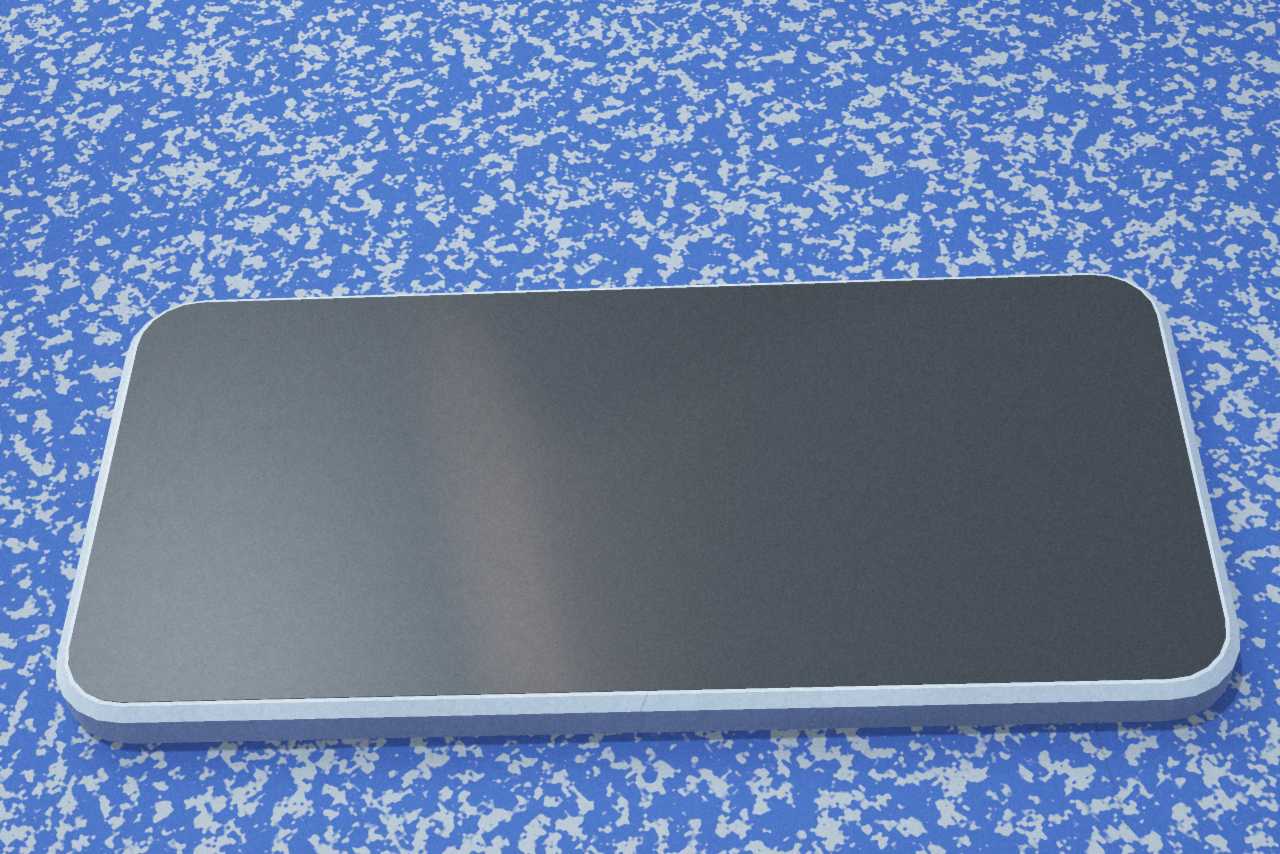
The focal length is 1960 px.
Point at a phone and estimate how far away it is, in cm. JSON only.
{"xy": [650, 515], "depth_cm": 25.9}
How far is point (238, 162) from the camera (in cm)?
31.9
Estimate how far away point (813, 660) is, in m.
0.24
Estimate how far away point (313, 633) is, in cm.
24.9
